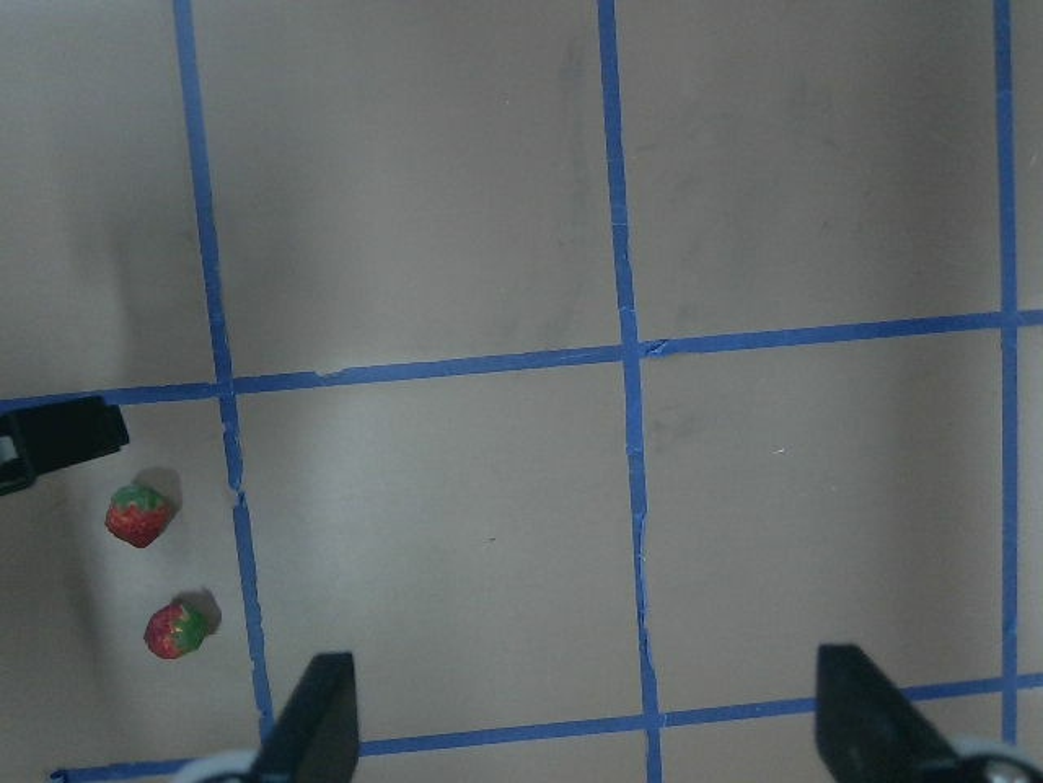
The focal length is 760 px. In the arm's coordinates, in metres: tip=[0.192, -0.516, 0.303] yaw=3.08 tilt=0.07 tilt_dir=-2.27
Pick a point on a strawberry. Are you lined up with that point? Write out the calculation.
Strawberry: pixel (139, 514)
Where the gripper would land: (528, 466)
Error right in the image ≈ -0.222 m
Error up in the image ≈ -0.019 m
Image right, in the arm's axes = (cos(yaw), sin(yaw)) = (cos(3.08), sin(3.08)) = (-0.998, 0.062)
Image up, in the arm's axes = (-sin(yaw), cos(yaw)) = (-0.062, -0.998)
Move = error right × image right + error up × image up = -0.222 × (-0.998, 0.062) + (-0.019) × (-0.062, -0.998) = (0.223, 0.005) m
New position = tip + move = (0.192, -0.516) + (0.223, 0.005) = (0.415, -0.511) m
Length of the move = √(0.223² + 0.005²) = 0.223 m
Lined up (within 0.02 m)? 0.223 ≥ 0.02, so no
